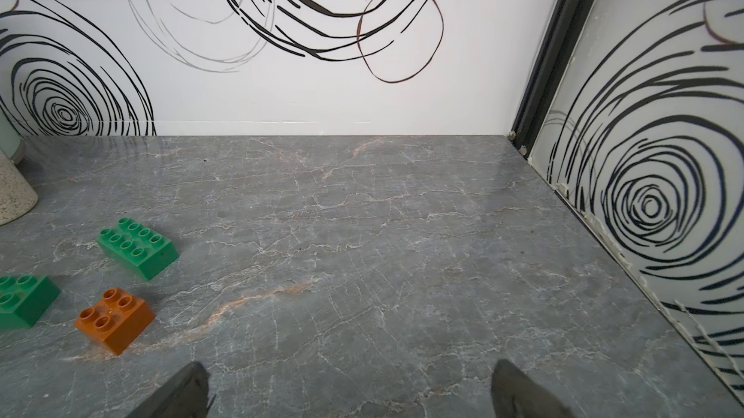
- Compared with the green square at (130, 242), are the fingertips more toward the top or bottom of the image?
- Bottom
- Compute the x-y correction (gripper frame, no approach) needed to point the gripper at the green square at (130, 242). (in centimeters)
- Left 19.0 centimeters, then down 4.6 centimeters
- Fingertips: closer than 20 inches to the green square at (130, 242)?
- Yep
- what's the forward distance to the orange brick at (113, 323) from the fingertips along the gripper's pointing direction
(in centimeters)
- 7.9 centimeters
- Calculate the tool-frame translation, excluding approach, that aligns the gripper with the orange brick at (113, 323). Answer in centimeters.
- Left 16.2 centimeters, then down 6.4 centimeters
